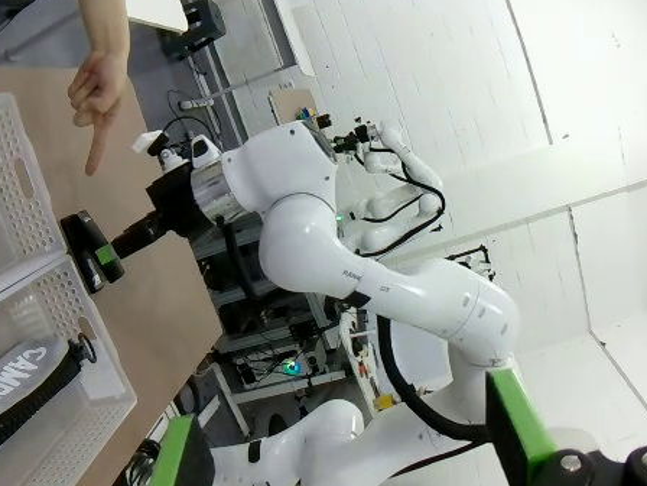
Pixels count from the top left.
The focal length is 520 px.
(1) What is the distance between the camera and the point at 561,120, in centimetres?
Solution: around 372.1 centimetres
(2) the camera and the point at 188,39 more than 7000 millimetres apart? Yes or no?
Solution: no
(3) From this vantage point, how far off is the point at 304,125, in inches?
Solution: around 25.1 inches
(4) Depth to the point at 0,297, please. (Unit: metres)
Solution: around 0.461 metres
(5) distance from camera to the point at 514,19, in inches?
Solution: around 139.0 inches
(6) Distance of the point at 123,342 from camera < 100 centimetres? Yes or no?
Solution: yes
